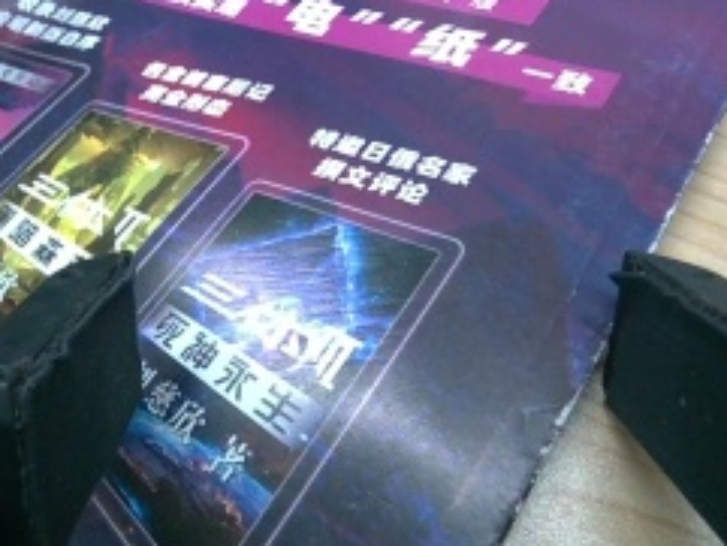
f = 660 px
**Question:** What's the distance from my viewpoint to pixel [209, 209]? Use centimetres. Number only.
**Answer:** 10.7

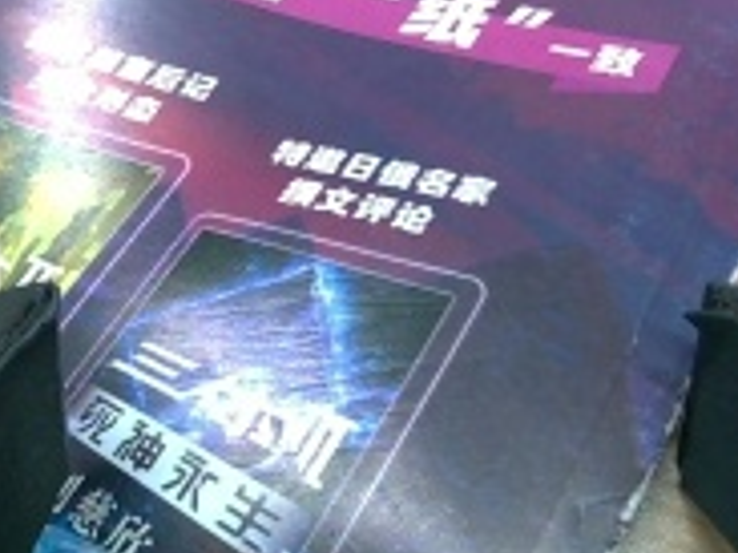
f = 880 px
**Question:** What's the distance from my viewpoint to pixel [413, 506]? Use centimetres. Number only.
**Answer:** 8.7

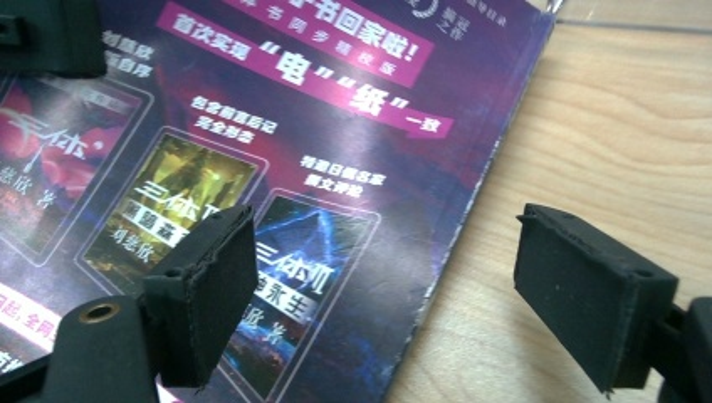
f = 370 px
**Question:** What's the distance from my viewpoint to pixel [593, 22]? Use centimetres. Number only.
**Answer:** 17.5

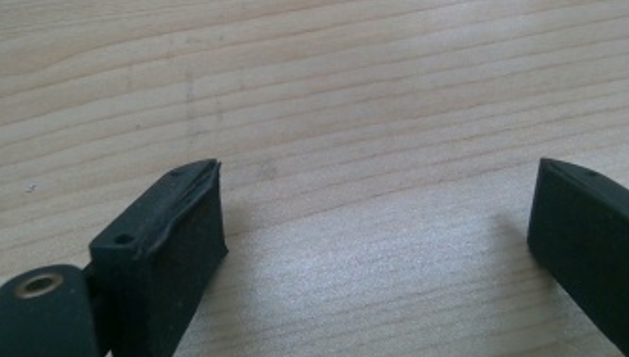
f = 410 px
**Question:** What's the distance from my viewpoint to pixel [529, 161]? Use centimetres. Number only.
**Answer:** 11.4

